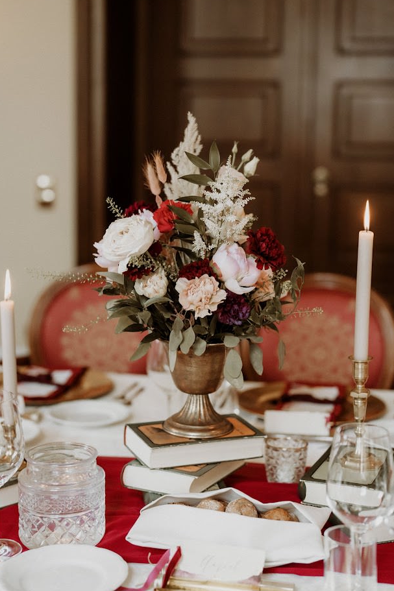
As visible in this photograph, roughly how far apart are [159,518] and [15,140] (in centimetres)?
256

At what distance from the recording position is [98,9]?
3.21 meters

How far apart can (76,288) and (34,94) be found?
1.31 meters

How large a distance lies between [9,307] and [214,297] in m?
0.34

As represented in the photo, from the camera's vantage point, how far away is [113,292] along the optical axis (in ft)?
3.81

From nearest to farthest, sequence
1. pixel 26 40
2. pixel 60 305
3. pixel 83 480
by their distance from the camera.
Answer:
pixel 83 480 → pixel 60 305 → pixel 26 40

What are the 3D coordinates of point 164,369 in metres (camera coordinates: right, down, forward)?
(-0.06, 0.14, 1.40)

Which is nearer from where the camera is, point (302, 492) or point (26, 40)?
point (302, 492)

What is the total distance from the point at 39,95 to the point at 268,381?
1.82 meters

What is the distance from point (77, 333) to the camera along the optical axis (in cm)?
222

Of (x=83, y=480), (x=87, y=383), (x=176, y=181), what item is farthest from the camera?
(x=87, y=383)

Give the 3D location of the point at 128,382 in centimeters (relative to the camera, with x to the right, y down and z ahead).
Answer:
(-17, 22, 186)

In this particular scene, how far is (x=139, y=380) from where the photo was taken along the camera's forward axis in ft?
6.14

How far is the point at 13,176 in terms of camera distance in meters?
3.27

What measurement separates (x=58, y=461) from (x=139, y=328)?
237 mm

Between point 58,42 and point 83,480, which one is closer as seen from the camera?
point 83,480

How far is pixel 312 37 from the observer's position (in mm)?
3697

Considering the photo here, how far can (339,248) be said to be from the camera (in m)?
3.85

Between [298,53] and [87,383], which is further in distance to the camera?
[298,53]

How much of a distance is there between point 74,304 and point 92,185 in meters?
1.16

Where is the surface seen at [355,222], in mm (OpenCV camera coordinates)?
(810, -372, 3803)

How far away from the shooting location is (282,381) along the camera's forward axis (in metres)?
1.82

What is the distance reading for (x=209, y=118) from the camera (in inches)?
150
